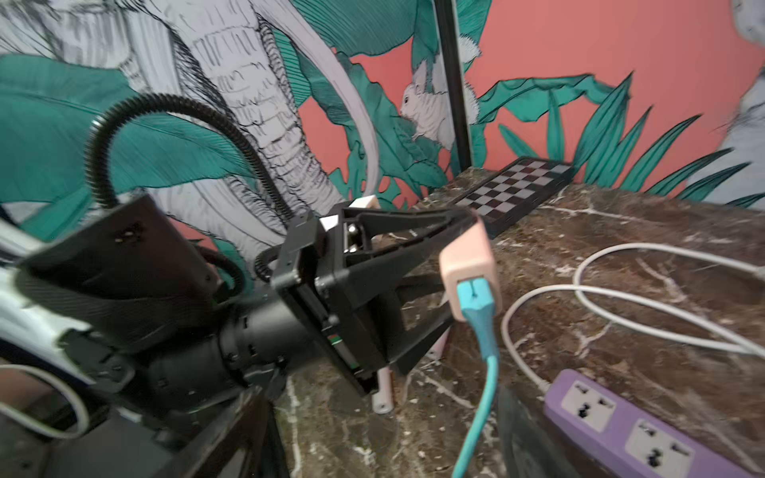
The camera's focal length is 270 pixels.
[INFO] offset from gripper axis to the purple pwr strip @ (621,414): right by 21.8 cm, down by 14.7 cm
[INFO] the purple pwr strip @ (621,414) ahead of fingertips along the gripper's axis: 9.2 cm
